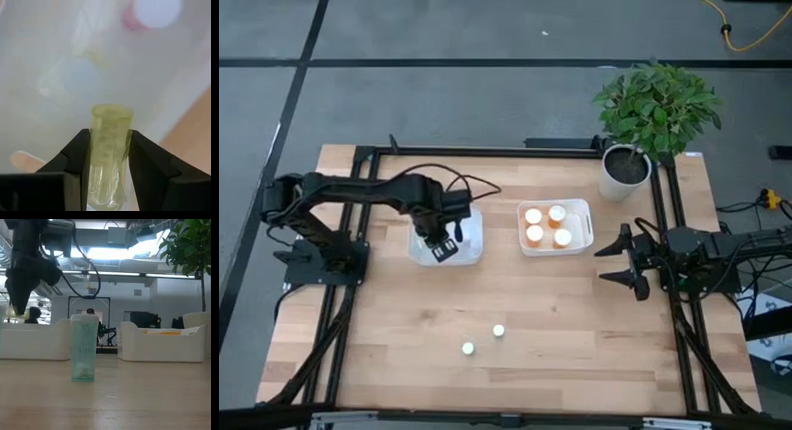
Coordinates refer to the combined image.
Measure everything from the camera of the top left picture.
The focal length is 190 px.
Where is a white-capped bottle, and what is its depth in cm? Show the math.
Pixel: (153, 12)
Edge pixels: (123, 15), (177, 15)
Apparent span = 177 - 123 = 54 px
True span ~ 4.7 cm
Distance from the camera = focal length * true span / apparent span = 190 * 4.7 / 54 = 16.5 cm
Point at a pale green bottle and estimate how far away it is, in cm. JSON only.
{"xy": [110, 146], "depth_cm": 11.0}
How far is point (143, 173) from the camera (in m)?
0.077
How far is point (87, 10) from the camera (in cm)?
16.3
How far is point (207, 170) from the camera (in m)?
0.221
